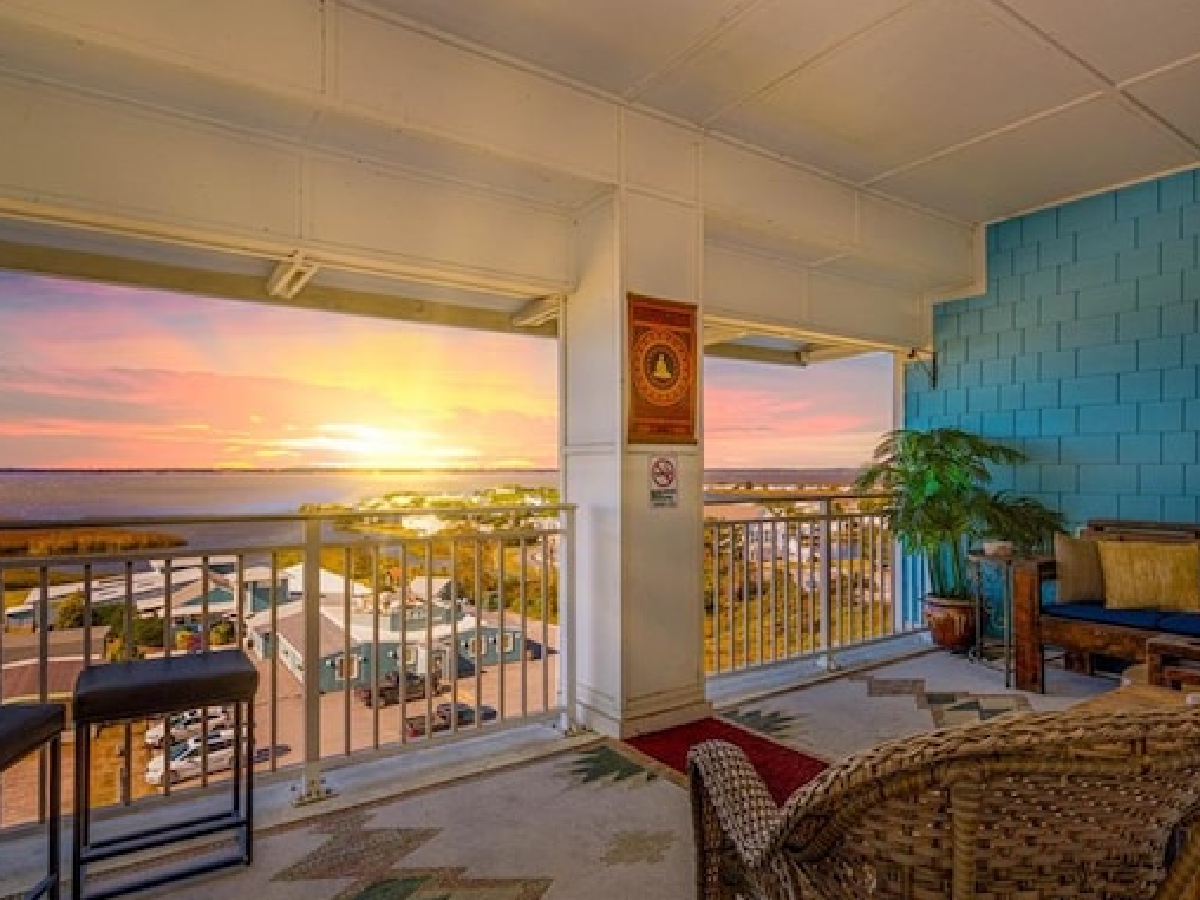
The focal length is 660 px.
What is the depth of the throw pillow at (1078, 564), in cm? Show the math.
Edge pixels: (1078, 535), (1078, 602)
Real size ≈ 38.9 cm
Size in pixels = 602 - 535 = 67 px
Depth = focal length * real size / size in pixels = 660 * 38.9 / 67 = 383.2 cm
